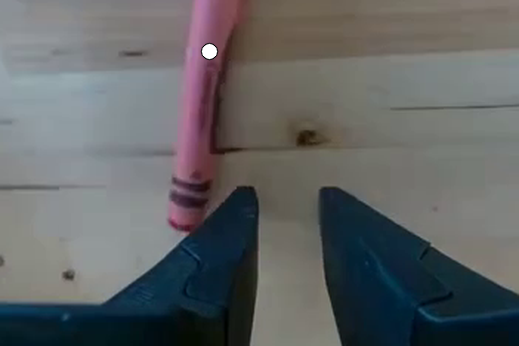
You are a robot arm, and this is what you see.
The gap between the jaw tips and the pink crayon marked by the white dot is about 4.2 cm.
